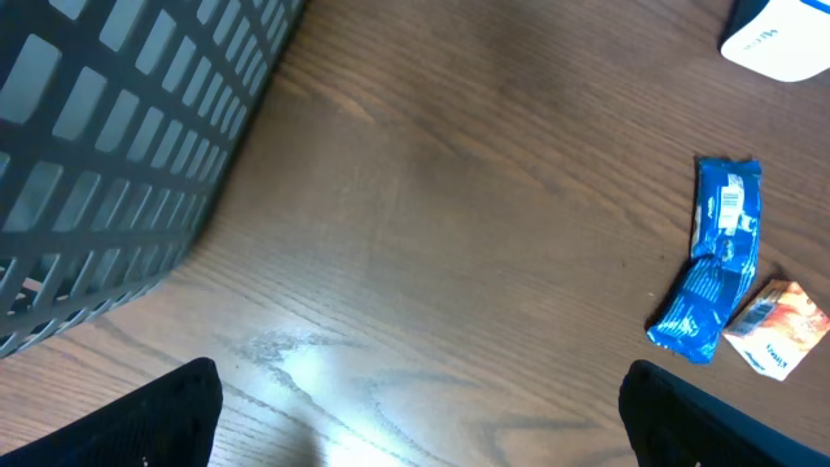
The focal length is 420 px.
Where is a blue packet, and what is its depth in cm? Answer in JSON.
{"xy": [719, 278], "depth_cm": 37.0}
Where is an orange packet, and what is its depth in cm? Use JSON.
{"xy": [780, 326], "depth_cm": 36.3}
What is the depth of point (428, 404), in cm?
36.7
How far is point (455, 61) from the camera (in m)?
0.373
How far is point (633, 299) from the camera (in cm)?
38.6
